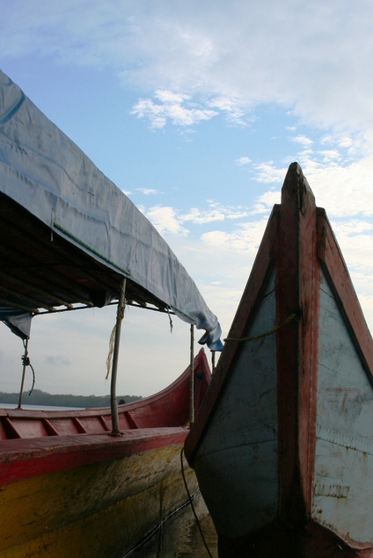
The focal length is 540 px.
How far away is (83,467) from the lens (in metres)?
4.00

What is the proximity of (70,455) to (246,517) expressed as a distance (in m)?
1.52

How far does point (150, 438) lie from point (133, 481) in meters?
0.50

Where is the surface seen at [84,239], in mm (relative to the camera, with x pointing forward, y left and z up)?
(3978, 724, 275)

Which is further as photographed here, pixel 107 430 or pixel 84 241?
pixel 107 430

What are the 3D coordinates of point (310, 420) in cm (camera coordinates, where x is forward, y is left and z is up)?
(387, -91, -104)

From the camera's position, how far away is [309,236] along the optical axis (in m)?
4.07

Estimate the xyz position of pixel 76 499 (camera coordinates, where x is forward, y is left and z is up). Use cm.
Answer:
(410, 84, -170)

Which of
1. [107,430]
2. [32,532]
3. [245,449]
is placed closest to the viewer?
[32,532]

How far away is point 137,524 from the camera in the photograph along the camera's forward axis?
5.99 m

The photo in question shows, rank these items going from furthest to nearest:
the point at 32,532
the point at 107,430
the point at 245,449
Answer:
the point at 107,430, the point at 245,449, the point at 32,532

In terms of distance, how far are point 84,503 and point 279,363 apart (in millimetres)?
1956

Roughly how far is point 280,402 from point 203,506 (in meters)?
6.67

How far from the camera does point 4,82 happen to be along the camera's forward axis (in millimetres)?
3269

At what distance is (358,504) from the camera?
13.7 ft

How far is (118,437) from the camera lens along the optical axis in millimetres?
4983

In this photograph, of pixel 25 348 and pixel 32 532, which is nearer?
pixel 32 532

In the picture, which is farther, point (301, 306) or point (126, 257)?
point (126, 257)

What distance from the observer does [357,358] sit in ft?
14.0

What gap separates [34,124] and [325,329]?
8.05 feet

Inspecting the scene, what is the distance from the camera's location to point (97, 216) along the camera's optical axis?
417 centimetres

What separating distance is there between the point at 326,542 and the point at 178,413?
6049 millimetres

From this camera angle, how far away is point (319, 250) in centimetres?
414
